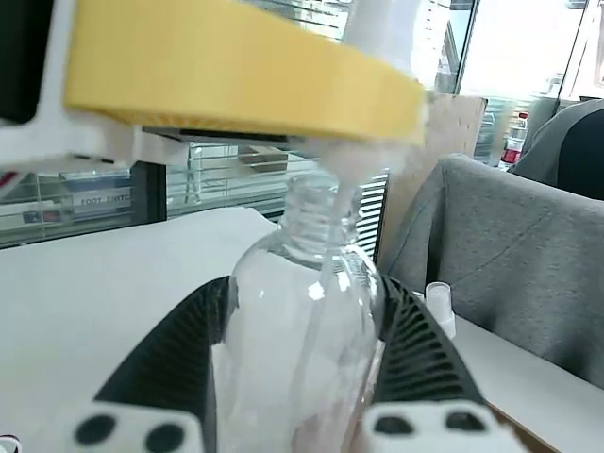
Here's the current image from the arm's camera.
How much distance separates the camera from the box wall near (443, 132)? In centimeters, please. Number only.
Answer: 116.1
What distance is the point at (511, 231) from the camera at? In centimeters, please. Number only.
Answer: 52.0
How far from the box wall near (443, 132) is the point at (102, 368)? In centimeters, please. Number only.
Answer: 101.0
